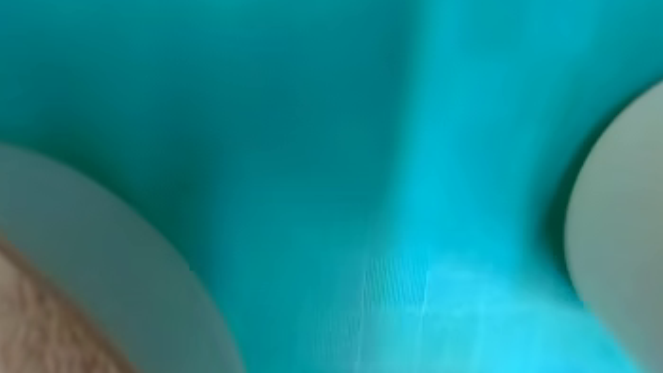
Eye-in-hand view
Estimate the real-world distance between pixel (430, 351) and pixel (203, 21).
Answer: 79 millimeters
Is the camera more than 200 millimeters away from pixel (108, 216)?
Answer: no
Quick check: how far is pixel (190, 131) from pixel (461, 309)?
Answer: 65 millimeters
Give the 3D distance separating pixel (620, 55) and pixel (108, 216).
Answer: 97 millimeters
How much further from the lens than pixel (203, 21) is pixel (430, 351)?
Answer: 21 millimeters
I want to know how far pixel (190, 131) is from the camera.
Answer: 112 millimeters
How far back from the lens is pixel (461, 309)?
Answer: 128 millimeters
